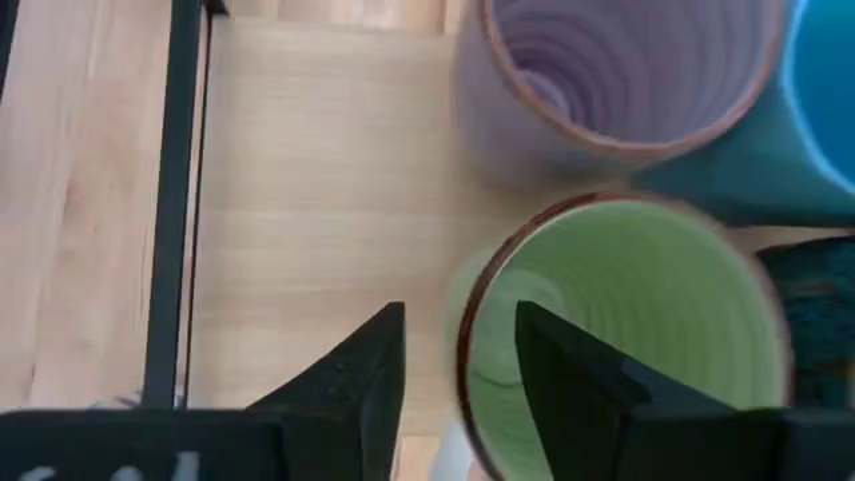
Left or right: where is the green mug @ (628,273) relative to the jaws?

I'd say right.

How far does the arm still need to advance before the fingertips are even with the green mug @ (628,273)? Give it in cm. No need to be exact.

I'd say 3 cm.

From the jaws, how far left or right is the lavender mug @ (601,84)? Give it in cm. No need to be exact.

My estimate is 6 cm right.

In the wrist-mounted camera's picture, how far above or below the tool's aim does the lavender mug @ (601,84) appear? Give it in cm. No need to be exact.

Jog 5 cm up.

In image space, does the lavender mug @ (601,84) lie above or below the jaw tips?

The lavender mug @ (601,84) appears above the jaw tips in the picture.

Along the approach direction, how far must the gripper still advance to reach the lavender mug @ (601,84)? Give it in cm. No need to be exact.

About 10 cm, forward only.

